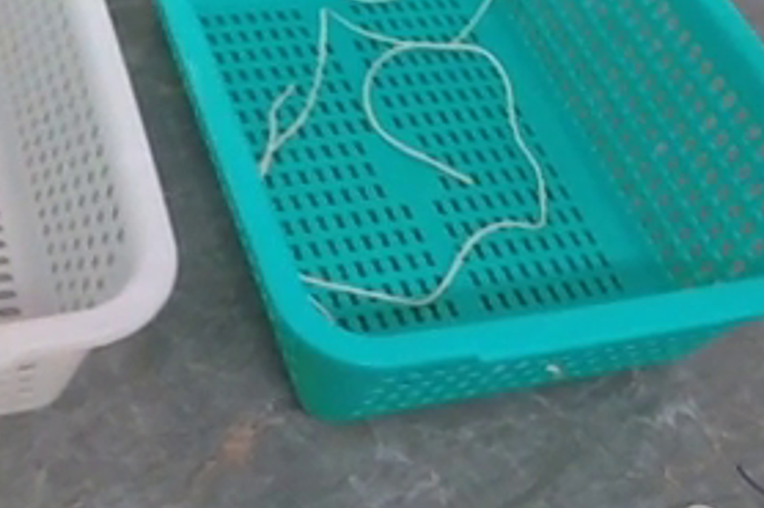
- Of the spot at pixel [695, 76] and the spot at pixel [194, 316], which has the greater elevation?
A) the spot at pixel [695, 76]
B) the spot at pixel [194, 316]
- A) the spot at pixel [695, 76]
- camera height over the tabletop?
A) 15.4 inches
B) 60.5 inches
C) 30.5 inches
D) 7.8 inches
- A) 15.4 inches
